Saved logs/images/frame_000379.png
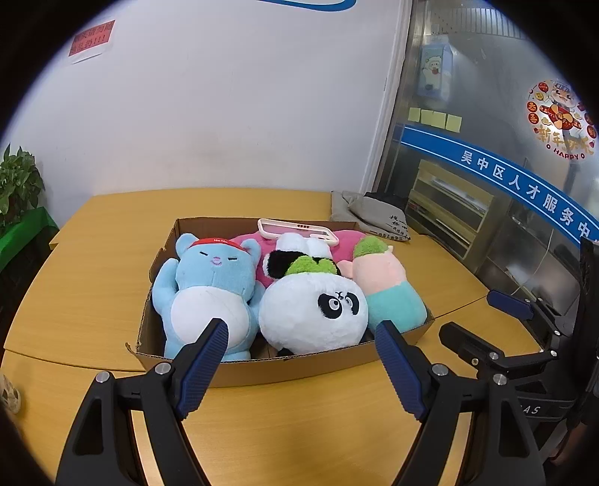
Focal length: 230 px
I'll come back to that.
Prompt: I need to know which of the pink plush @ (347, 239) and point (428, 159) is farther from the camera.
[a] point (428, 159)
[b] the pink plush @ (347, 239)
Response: a

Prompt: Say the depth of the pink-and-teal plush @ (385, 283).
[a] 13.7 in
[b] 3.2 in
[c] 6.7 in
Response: a

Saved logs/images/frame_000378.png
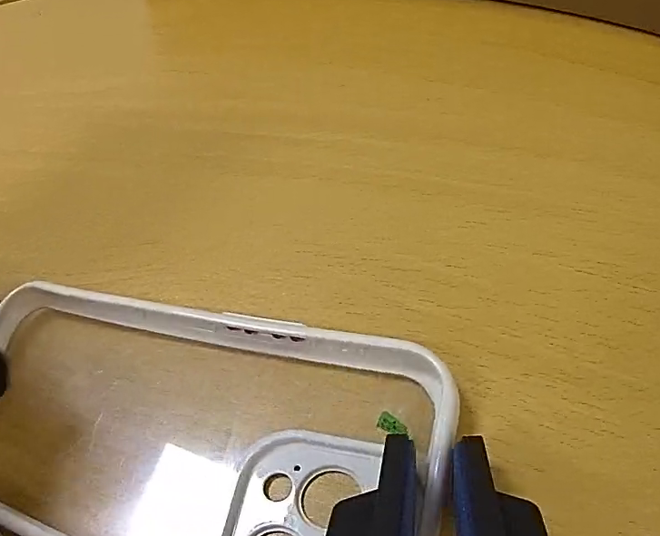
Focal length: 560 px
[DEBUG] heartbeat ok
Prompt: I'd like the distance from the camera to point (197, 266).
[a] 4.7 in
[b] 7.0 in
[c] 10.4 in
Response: b

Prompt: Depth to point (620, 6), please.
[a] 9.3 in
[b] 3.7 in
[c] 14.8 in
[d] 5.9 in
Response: a

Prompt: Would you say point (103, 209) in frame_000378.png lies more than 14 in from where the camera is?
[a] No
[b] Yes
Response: a

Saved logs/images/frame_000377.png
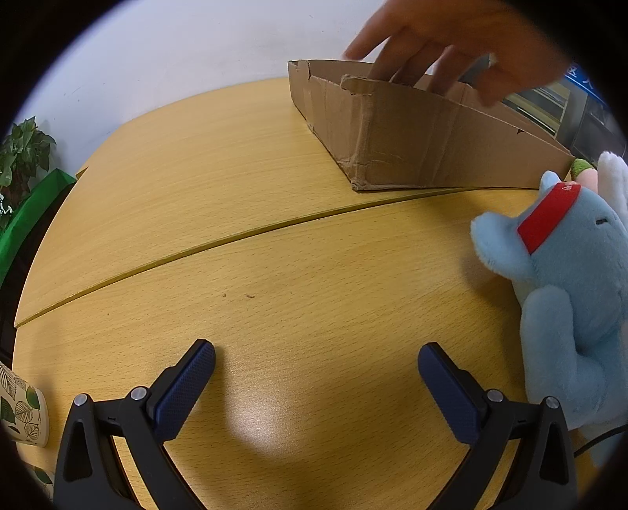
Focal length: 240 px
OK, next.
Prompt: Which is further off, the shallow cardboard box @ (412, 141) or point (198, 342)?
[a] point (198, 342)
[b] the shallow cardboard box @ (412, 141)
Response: b

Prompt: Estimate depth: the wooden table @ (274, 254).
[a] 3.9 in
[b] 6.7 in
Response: b

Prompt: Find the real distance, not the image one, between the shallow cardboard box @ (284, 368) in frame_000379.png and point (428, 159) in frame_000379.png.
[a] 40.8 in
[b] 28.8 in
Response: a

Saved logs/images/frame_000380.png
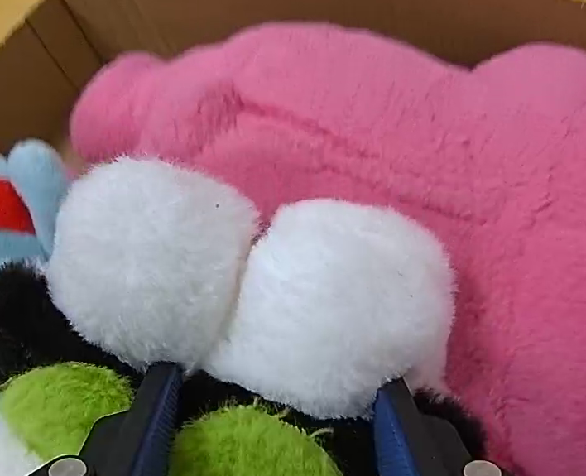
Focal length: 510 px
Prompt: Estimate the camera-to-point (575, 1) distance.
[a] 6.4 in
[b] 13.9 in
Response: a

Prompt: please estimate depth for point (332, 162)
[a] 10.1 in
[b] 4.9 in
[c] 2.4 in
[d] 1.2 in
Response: b

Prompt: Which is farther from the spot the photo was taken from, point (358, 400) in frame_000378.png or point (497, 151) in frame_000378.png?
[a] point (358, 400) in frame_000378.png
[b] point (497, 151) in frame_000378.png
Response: b

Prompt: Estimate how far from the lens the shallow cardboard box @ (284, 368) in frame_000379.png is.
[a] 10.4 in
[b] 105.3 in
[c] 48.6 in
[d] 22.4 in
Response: a

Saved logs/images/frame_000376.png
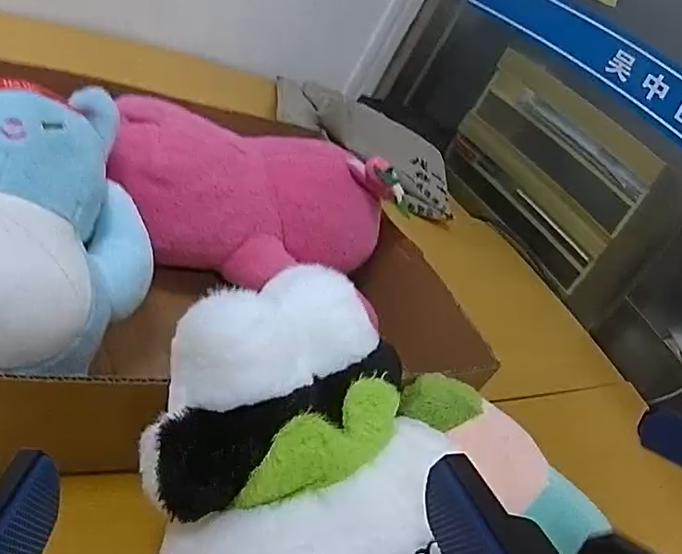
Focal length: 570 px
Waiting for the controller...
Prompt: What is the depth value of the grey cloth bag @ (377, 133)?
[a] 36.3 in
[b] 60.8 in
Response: a

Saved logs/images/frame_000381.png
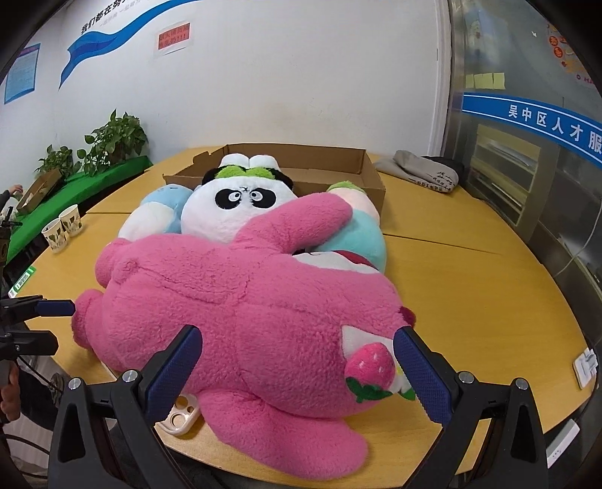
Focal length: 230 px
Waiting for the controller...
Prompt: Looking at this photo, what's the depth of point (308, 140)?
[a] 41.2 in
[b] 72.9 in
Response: a

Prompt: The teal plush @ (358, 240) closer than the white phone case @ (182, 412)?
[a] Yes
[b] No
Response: b

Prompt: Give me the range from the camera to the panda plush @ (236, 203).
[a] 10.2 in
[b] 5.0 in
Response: a

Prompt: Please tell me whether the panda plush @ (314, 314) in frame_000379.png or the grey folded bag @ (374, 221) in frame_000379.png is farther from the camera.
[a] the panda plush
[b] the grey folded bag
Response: b

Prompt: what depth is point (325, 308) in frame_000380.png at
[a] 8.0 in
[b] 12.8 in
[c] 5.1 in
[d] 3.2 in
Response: d

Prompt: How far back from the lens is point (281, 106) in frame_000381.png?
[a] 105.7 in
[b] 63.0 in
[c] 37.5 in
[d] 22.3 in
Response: c

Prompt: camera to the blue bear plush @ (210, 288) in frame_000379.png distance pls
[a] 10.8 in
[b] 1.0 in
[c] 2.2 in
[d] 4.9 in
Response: a

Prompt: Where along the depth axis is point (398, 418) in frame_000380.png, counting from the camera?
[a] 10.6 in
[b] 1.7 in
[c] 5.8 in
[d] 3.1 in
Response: d

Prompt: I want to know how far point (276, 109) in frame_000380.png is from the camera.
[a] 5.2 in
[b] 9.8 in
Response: a

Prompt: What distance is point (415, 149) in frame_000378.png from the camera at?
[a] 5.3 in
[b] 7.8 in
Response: b

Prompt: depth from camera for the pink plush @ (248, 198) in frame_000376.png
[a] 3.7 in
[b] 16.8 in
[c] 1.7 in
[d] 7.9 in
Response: b

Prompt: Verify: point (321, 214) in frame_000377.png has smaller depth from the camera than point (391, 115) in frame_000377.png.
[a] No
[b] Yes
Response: a

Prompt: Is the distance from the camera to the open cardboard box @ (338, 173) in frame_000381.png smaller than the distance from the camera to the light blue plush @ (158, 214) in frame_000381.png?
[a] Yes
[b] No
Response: b

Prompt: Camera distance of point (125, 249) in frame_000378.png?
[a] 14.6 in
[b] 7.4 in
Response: b

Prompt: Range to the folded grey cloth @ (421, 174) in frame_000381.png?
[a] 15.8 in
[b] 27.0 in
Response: b

